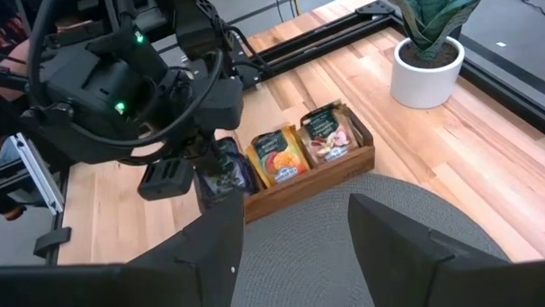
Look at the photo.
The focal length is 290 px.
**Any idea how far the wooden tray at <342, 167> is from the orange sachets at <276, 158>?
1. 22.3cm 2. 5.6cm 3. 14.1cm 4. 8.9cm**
4.

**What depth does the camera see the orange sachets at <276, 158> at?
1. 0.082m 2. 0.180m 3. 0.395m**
3.

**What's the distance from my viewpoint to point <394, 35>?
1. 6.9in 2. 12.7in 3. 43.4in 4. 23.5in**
4.

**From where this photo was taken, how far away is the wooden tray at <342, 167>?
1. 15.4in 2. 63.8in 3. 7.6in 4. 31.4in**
1.

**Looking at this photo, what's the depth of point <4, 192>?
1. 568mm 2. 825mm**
1.

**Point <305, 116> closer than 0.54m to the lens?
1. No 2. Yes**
2.

